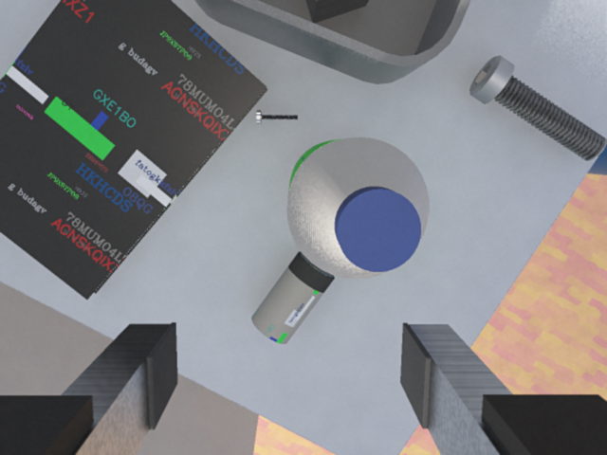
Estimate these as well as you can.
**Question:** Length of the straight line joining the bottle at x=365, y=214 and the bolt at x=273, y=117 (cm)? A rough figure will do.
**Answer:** 19

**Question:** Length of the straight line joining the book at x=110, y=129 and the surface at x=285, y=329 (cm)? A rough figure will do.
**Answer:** 19

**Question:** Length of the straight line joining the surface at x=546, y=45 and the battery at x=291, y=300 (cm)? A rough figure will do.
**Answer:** 26

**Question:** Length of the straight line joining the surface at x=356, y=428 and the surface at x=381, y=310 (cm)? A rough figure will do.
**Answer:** 10

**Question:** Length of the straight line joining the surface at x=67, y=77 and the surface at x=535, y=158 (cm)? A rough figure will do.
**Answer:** 34

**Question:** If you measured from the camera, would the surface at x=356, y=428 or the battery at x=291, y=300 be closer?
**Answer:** battery at x=291, y=300

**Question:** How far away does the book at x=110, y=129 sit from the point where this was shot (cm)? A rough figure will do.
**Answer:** 33

